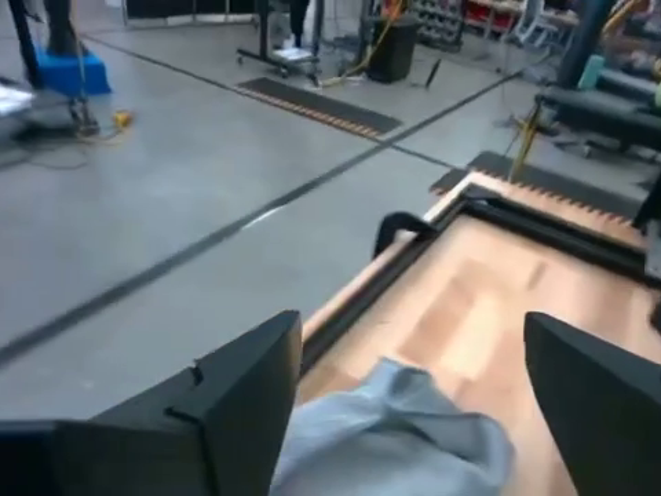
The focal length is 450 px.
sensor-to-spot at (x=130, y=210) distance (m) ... 2.13
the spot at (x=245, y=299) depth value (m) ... 1.70
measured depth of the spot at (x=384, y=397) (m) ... 0.34
